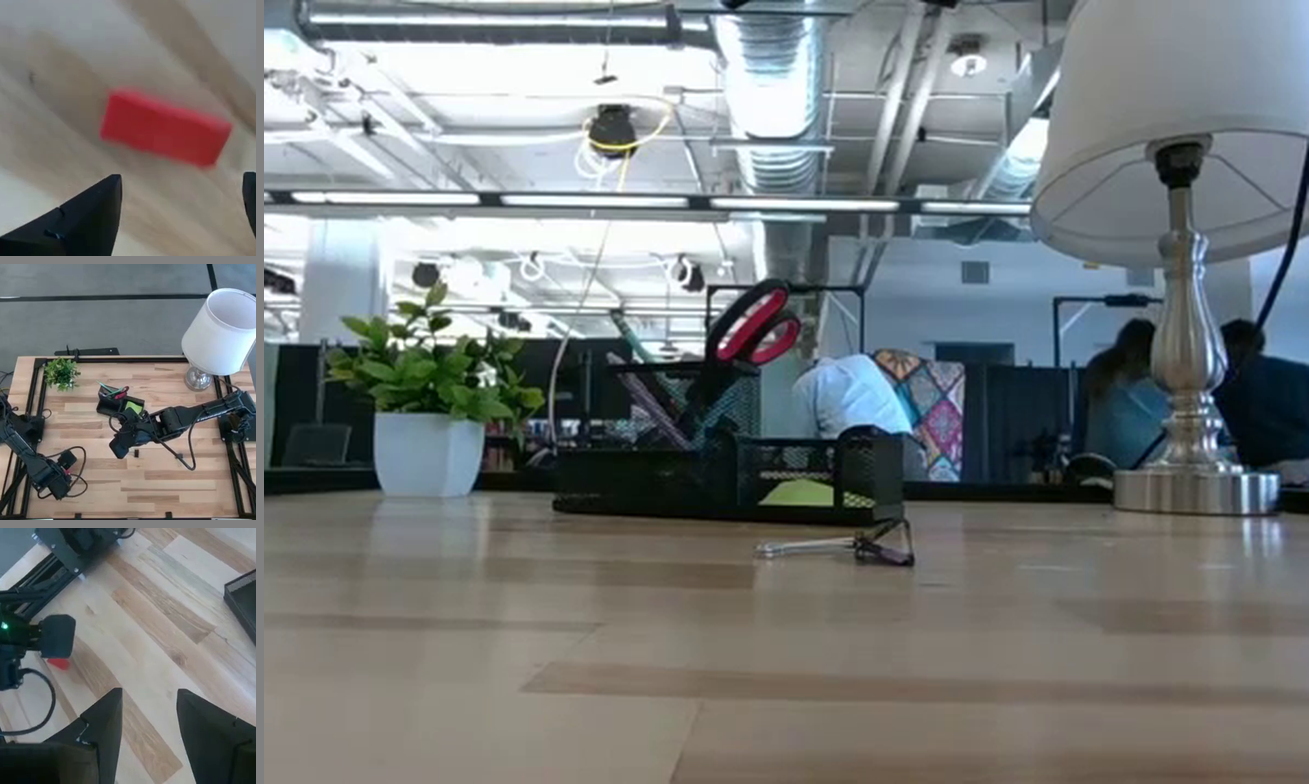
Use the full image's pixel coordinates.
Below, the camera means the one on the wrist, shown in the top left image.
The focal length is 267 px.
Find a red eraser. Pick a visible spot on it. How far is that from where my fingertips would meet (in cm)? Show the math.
Where the fingertips would meet: at (183, 186), depth ≈ 11.0 cm
Red eraser: at (166, 128), depth ≈ 10.5 cm
Forward = object depth - fingertip depth = 10.5 - 11.0 = -0.5 cm
Right of the fingertips ≈ -0.7 cm
Down from the fingertips ≈ -2.4 cm
Straight-line distance = √(forward² + right² + down²) = √((-0.5)² + (-0.7)² + (-2.4)²) = 2.5 cm
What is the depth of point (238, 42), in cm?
9.3
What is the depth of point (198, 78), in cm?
9.9
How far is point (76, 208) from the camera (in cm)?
7.4
